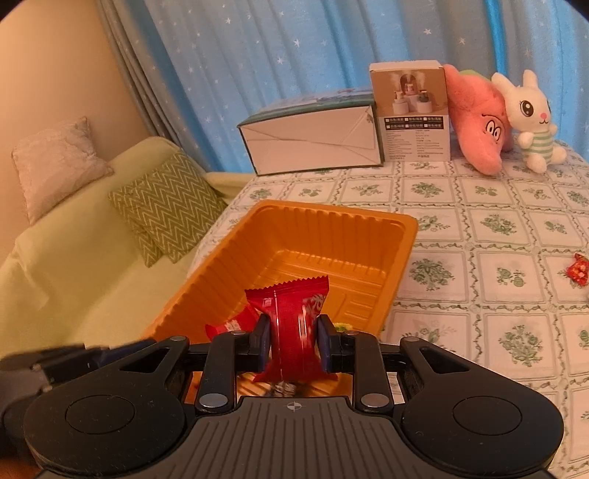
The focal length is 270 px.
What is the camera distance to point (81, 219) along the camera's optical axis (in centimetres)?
88.7

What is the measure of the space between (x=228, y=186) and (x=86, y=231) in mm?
657

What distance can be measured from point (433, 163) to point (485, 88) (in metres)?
0.187

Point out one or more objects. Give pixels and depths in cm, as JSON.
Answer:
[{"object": "red foil-wrapped candy", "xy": [291, 328], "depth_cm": 12.9}, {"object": "floral tablecloth", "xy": [497, 258], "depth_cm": 26.2}, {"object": "orange plastic tray", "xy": [331, 236], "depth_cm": 32.7}]

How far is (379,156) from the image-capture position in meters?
0.465

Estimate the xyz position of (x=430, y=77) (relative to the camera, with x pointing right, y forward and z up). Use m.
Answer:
(0.228, 0.345, 0.294)

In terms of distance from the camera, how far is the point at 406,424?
47 mm

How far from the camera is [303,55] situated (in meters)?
0.673

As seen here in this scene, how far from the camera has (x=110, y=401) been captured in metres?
0.048

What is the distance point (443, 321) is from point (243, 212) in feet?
1.218

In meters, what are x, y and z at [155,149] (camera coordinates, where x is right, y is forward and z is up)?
(-0.652, 1.112, 0.496)

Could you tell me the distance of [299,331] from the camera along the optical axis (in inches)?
5.04

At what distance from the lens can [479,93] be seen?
0.342m

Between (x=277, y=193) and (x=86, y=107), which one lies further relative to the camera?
(x=86, y=107)

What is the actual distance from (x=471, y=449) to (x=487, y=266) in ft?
0.970

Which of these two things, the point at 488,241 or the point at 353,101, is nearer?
the point at 488,241

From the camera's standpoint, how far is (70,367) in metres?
0.138
